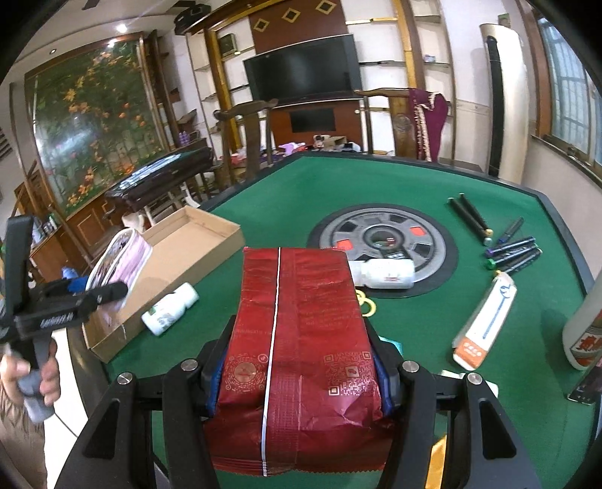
Input: For this image, determine the depth of pixel <177, 79>.
Output: 2357 mm
Input: For pixel <254, 235> and pixel <104, 293>, which is farther from the camera?
Output: pixel <254, 235>
Input: What is the depth separation between pixel <291, 213> and pixel <482, 155>, the farther of the two?
Output: 1067 mm
Input: What's the depth of pixel <408, 394> in this frame?
Output: 63 mm
Input: Any idea how far pixel <472, 287> is from pixel <104, 293>?
Output: 410 mm
Input: distance from camera to pixel <472, 287>?
Output: 230 mm
Input: What is the distance between pixel <408, 394> and pixel <254, 235>, measured point to point?
Output: 371 mm
